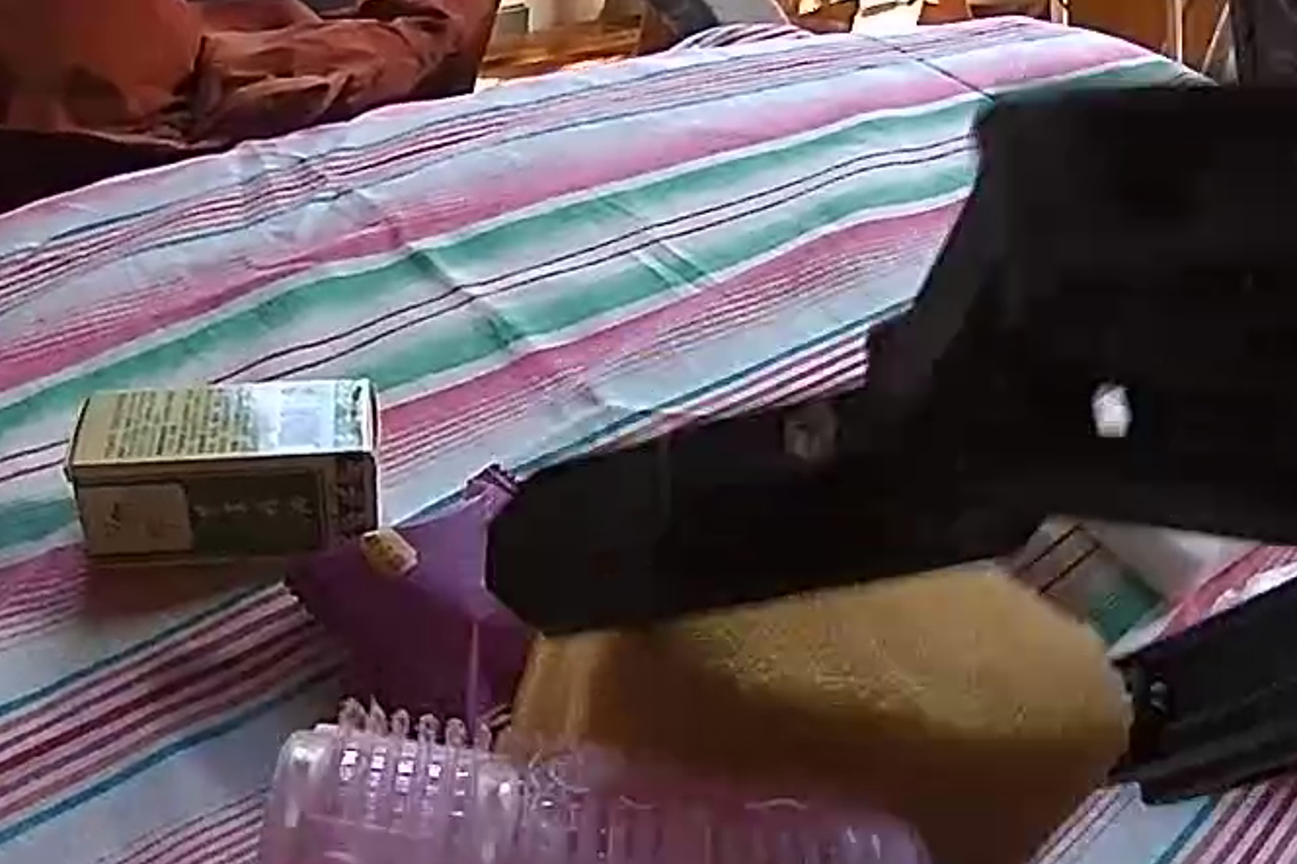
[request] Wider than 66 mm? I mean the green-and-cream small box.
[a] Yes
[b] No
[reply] [b] No
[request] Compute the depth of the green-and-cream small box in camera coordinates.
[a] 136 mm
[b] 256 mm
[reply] [b] 256 mm
